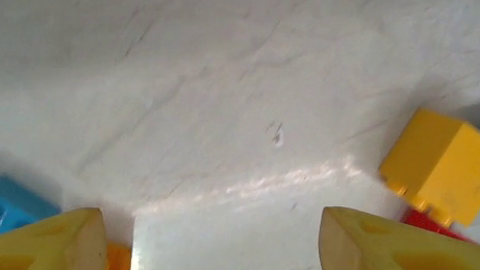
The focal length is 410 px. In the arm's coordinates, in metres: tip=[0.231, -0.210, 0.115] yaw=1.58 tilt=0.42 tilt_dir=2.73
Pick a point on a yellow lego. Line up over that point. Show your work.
Yellow lego: pixel (441, 165)
Going straight down, the gripper lands at: (172, 137)
Offset right in the picture: about 0.113 m
Offset up in the picture: about -0.011 m
Picture right, in the arm's axes = (cos(yaw), sin(yaw)) = (cos(1.58), sin(1.58)) = (-0.009, 1.000)
Picture up, in the arm's axes = (-sin(yaw), cos(yaw)) = (-1.000, -0.009)
Move = offset right * picture right + offset up * picture up = 0.113 * (-0.009, 1.000) + (-0.011) * (-1.000, -0.009) = (0.010, 0.113) m
Goal = tip + move = (0.231, -0.210) + (0.010, 0.113) = (0.241, -0.097) m
Length of the move = sqrt(0.010^2 + 0.113^2) = 0.113 m
Lined up to begin with (within 0.02 m)? 0.113 >= 0.02, so no
